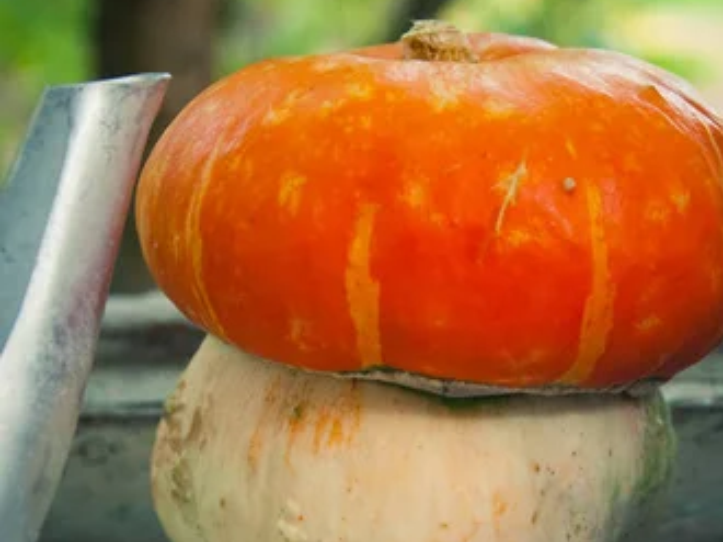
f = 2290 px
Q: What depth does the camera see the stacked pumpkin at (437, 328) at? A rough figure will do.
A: 62 cm.
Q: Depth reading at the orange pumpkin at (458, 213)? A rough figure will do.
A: 62 cm.
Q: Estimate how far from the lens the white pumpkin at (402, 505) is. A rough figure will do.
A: 64 cm.
